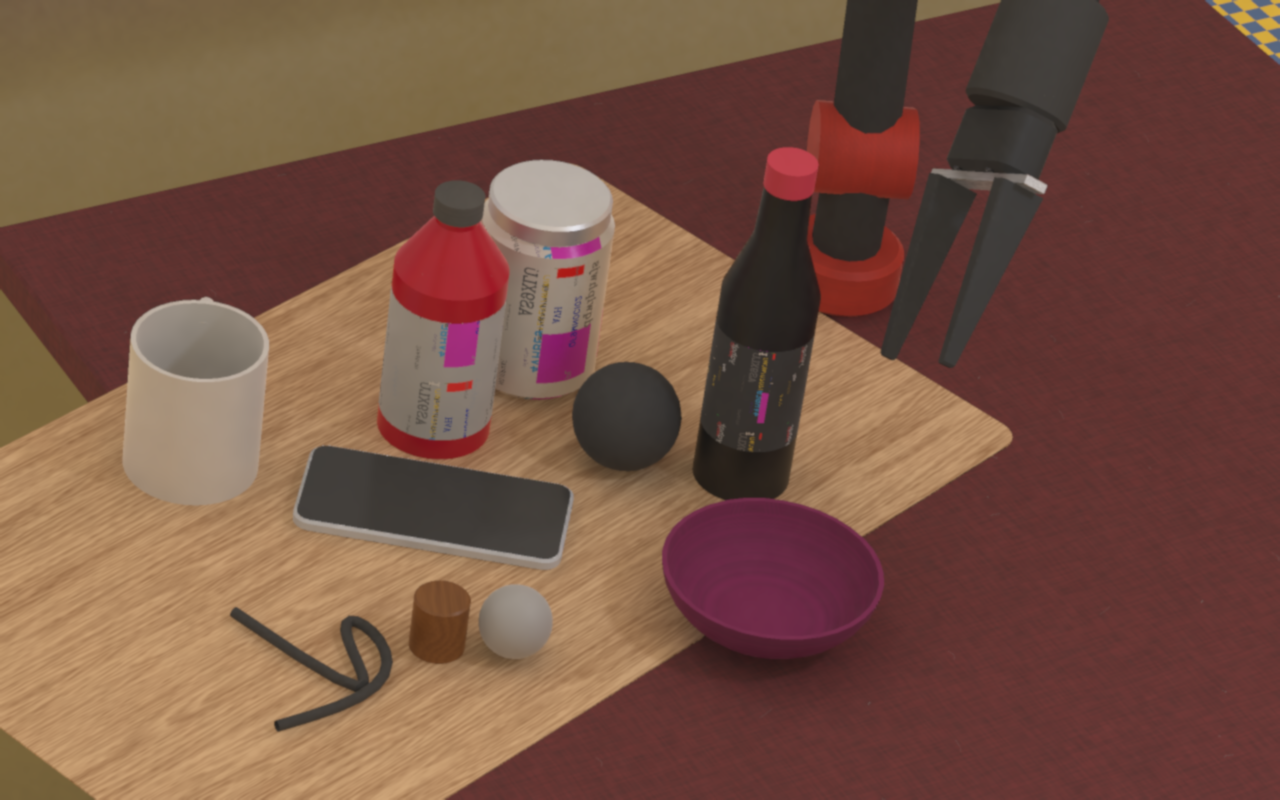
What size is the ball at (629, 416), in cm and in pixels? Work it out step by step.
Actual span ≈ 6.6 cm
Edges: (572, 416), (681, 416)
Apparent span = 681 − 572 = 109 px
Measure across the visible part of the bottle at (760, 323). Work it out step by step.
Actual span ≈ 5.9 cm
Edges: (716, 316), (814, 333)
Apparent span = √((814 − 716)² + (333 − 316)²) = 99 px
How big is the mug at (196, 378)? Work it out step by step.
Actual span ≈ 12.4 cm
Edges: (188, 504), (202, 298)
Apparent span = √((202 − 188)² + (504 − 298)²) = 206 px
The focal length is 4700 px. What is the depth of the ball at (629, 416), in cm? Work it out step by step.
Distance from the camera = focal length × actual span / apparent span = 4700 × 6.6 / 109 = 284.6 cm
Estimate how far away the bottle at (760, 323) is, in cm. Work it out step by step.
Distance from the camera = focal length × actual span / apparent span = 4700 × 5.9 / 99 = 280.1 cm
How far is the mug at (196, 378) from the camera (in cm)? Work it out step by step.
Distance from the camera = focal length × actual span / apparent span = 4700 × 12.4 / 206 = 282.9 cm
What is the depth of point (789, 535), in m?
2.800
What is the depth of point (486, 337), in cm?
281.2
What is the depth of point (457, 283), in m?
2.783
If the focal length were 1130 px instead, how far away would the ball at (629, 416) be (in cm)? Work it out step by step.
Distance from the camera = focal length × actual span / apparent span = 1130 × 6.6 / 109 = 68.4 cm
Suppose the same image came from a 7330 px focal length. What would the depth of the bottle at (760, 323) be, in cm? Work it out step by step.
Distance from the camera = focal length × actual span / apparent span = 7330 × 5.9 / 99 = 436.8 cm
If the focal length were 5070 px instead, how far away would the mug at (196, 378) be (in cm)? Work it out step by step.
Distance from the camera = focal length × actual span / apparent span = 5070 × 12.4 / 206 = 305.2 cm
